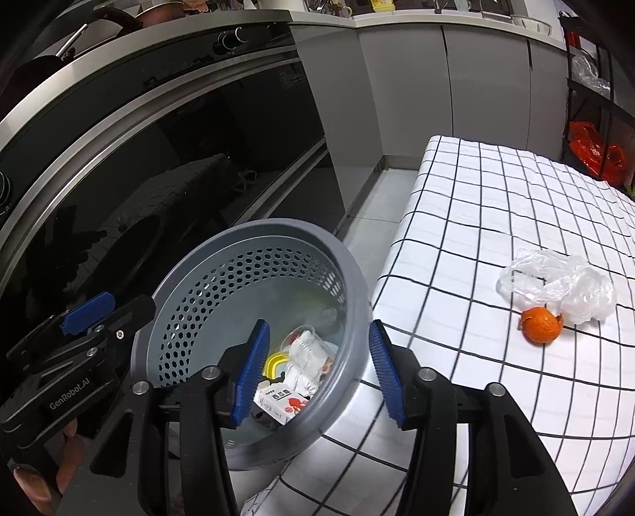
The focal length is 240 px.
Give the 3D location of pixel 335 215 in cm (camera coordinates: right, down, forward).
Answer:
(5.3, -17.9, 78.2)

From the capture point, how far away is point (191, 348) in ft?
0.96

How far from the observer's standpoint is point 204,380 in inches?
2.74

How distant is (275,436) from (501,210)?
12.43 inches

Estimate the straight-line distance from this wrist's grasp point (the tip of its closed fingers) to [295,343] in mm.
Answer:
303

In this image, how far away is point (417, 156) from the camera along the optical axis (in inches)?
39.49

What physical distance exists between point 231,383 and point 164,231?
334 mm

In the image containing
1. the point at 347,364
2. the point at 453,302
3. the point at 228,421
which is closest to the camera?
the point at 228,421

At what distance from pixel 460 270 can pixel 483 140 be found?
0.98 m

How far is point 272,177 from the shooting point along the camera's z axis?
49.3cm

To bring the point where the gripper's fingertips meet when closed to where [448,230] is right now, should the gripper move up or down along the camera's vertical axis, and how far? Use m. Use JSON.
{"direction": "up", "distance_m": 0.078}

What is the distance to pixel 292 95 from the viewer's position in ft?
1.54

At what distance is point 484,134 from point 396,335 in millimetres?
1056

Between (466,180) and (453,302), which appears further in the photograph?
(466,180)

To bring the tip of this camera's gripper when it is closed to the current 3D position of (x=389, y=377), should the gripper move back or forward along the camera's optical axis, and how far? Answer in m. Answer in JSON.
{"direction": "back", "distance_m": 0.048}

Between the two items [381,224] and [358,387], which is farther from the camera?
[381,224]

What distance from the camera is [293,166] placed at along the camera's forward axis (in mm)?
545

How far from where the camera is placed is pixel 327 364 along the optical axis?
15.06 inches

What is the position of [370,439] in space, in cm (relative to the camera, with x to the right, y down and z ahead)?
(3.4, 11.1, 13.0)

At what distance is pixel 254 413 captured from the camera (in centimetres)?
33.5

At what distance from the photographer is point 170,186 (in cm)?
30.4

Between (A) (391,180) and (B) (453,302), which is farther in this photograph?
(A) (391,180)

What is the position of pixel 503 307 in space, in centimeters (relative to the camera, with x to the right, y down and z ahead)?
(15.2, 3.1, 15.8)

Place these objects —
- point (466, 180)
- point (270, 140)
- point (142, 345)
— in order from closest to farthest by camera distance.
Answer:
1. point (142, 345)
2. point (466, 180)
3. point (270, 140)

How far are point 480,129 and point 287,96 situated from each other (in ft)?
2.69

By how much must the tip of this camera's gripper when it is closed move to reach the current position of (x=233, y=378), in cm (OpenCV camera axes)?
(-3.1, 0.1, -5.4)

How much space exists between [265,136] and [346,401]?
0.49 metres
